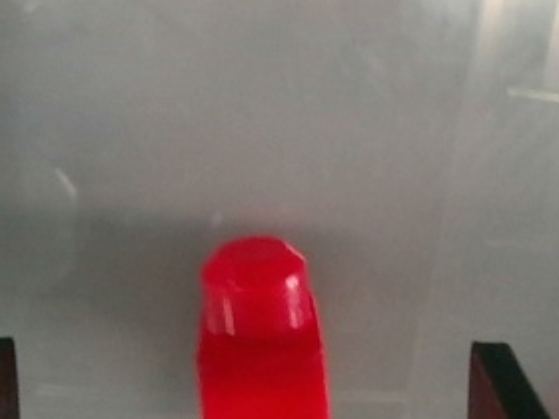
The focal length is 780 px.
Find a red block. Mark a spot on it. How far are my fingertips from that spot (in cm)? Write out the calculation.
Where the fingertips would meet: at (243, 388), depth: about 16.4 cm
Red block: at (260, 356), depth: about 18.5 cm
Ahead = object depth - fingertip depth = 18.5 - 16.4 = 2.1 cm
Right of the fingertips: about 0.3 cm
Down from the fingertips: about 0.0 cm
Distance = sqrt(ahead^2 + right^2 + down^2) = sqrt(2.1^2 + 0.3^2 + 0.0^2) = 2.1 cm
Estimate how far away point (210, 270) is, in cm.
19.6
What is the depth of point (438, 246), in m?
0.217
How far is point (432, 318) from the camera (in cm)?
22.1
